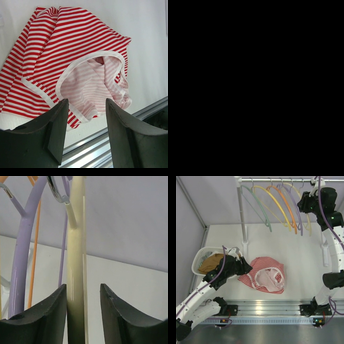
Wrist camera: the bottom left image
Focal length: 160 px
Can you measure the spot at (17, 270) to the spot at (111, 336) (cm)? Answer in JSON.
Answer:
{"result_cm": 8.9}
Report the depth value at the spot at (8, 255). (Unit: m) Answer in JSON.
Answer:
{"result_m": 0.712}
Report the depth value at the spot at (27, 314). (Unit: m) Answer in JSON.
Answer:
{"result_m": 0.076}
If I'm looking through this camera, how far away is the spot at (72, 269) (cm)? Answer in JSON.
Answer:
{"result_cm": 11.9}
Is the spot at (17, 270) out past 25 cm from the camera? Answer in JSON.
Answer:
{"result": false}
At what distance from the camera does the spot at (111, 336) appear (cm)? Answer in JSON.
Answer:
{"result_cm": 8.4}
